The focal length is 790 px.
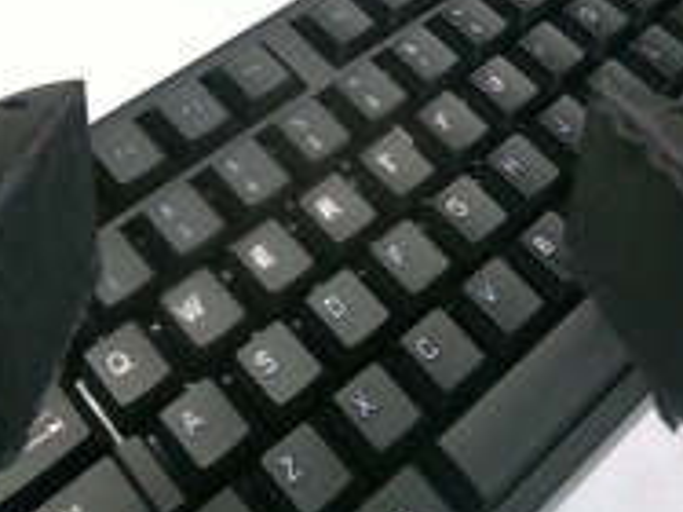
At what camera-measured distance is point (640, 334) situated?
4.01 inches

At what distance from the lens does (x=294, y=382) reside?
0.523 feet

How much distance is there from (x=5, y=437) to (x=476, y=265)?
4.76 inches

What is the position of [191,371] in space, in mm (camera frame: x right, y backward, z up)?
(-31, -162, -23)

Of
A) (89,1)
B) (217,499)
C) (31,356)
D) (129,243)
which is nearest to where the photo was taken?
(31,356)

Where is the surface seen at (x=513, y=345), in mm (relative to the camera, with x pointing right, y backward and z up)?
(36, -174, -19)

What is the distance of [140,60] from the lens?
21.4 cm

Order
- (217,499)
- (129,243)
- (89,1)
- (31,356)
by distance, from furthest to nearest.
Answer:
(89,1) > (129,243) > (217,499) > (31,356)

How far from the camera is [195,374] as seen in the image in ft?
0.53

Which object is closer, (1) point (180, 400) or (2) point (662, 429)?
(1) point (180, 400)

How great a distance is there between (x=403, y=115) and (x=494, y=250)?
0.132 ft

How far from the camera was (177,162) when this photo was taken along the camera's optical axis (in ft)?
0.60

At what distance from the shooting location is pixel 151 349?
0.16 meters

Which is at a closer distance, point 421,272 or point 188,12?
point 421,272

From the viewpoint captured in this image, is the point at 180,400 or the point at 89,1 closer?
the point at 180,400

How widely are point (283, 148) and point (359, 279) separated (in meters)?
0.04

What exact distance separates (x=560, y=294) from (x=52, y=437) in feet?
0.36

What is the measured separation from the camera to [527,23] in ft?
0.70

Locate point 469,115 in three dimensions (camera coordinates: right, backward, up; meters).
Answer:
(0.031, -0.193, 0.034)

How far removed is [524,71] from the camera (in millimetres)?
206

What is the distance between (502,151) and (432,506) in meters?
0.08

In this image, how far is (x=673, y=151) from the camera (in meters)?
0.09
